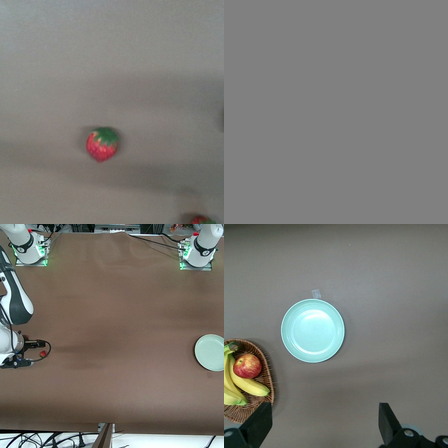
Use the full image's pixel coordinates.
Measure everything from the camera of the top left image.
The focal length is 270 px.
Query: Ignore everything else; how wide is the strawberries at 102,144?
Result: 34 millimeters
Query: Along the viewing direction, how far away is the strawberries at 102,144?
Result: 262 millimeters
